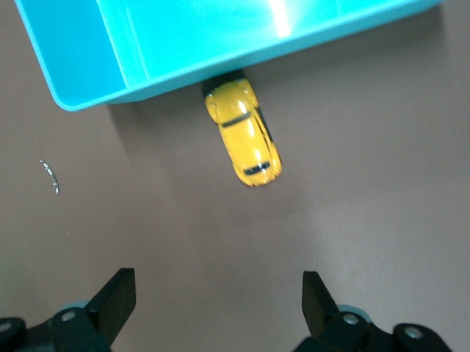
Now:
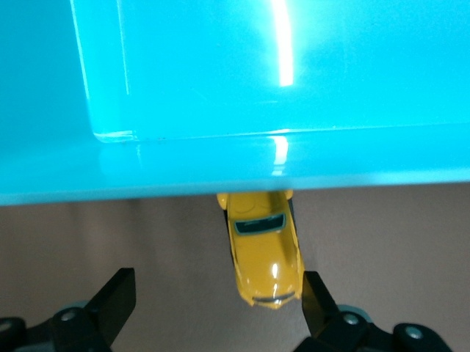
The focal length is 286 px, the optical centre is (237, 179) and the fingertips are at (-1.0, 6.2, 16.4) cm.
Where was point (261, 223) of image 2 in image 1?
[237, 119]
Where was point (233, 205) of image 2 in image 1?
[217, 116]
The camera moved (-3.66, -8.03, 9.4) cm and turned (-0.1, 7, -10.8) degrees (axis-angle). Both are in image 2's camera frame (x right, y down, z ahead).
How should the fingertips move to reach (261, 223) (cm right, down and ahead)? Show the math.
In image 1: (237, 119)
Lens distortion: small
With the camera's turn undone = (237, 119) rotated by (0.1, -7, 10.8) degrees = (213, 116)
Shift in y = 116 − 223 = -107 px
Pixels from centre = 116 − 179 = -63 px
Depth = (focal length × move down − pixels from centre × move ahead) / shift = (286 × (-8.03) − (-63) × 9.4) / (-107) = (-2296.58 − (-592.2)) / (-107) = -1704.38 / (-107) = 15.9 cm
Right of the camera = (x − centre x) × depth / focal length = (261 − 237) × 15.9 / 286 = 1.3 cm
Down from the camera = (y − centre y) × depth / focal length = (223 − 179) × 15.9 / 286 = 2.4 cm
Offset = (right, down, depth) − fingertips = (1.3, 2.4, 15.9) − (-1.0, 6.2, 16.4) = (2.3, -3.8, -0.5) cm
Between the fingers? no
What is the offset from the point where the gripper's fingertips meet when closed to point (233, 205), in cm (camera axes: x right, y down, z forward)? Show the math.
In image 1: (217, 116)
Lens distortion: small
With the camera's turn undone = (217, 116) rotated by (0.1, -7, 10.8) degrees = (194, 109)
Shift in y = 109 − 205 = -96 px
Pixels from centre = 109 − 179 = -70 px
Depth = (focal length × move down − pixels from centre × move ahead) / shift = (286 × (-8.03) − (-70) × 9.4) / (-96) = (-2296.58 − (-658)) / (-96) = -1638.58 / (-96) = 17.1 cm
Right of the camera = (x − centre x) × depth / focal length = (233 − 237) × 17.1 / 286 = -0.2 cm
Down from the camera = (y − centre y) × depth / focal length = (205 − 179) × 17.1 / 286 = 1.6 cm
Offset = (right, down, depth) − fingertips = (-0.2, 1.6, 17.1) − (-1.0, 6.2, 16.4) = (0.8, -4.6, 0.7) cm
Between the fingers? no
